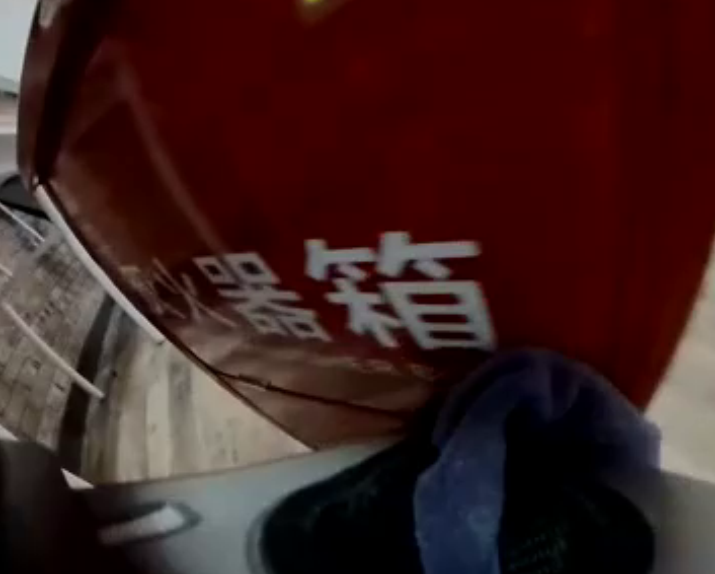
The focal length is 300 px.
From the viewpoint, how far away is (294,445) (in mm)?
569

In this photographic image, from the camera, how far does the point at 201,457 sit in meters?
0.655

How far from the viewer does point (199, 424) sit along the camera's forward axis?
28.79 inches

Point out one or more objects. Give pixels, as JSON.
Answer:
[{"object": "bunched blue cloth", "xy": [466, 514]}]

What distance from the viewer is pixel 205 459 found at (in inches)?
25.42
